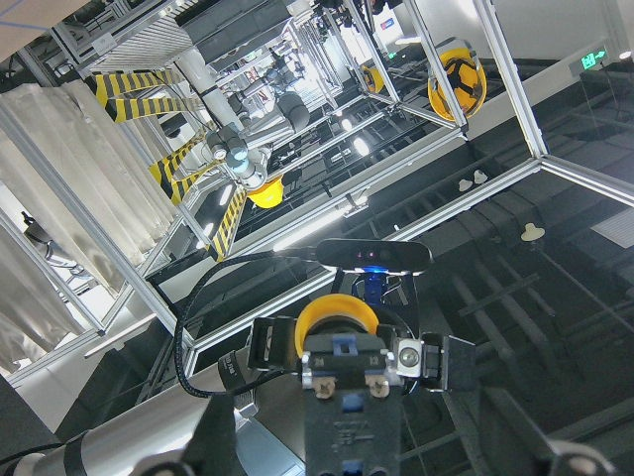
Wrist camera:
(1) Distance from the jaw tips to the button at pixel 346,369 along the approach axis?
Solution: 2.5 inches.
